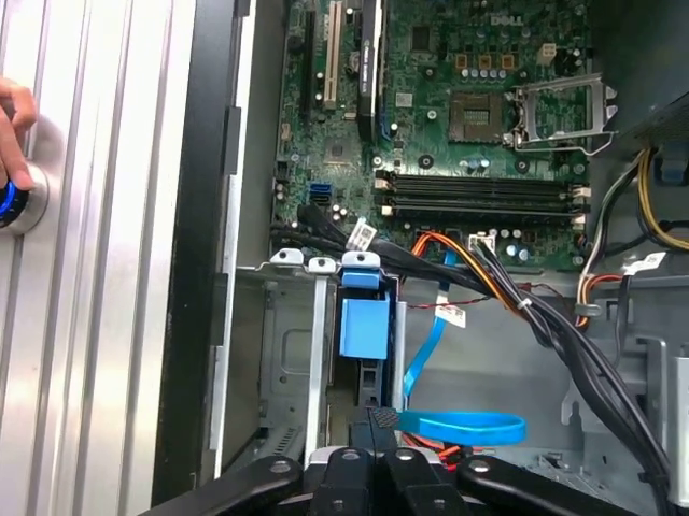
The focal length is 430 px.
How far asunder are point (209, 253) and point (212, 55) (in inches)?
3.52

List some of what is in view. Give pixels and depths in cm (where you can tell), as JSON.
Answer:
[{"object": "disk", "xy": [363, 324], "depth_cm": 17.9}, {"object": "blue data cable", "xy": [463, 427]}]

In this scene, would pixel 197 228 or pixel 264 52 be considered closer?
pixel 197 228

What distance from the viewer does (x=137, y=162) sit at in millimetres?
378

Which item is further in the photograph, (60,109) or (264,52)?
(60,109)

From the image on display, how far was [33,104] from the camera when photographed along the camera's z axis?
357 mm

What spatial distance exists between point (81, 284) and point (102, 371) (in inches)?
3.08

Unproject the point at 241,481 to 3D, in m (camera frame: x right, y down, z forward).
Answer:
(-0.024, 0.052, 0.101)

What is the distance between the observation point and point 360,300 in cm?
18.1

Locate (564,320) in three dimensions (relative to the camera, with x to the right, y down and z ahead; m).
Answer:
(0.137, 0.036, 0.262)

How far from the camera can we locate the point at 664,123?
10.75 inches

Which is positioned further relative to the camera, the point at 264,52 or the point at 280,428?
the point at 280,428

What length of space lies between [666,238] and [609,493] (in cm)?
17.6

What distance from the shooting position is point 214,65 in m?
0.190

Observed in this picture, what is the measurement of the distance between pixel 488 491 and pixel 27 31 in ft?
1.704

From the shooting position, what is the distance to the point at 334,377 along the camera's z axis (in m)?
0.188

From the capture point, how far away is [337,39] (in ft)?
1.123

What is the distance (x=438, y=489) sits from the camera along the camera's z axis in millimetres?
95
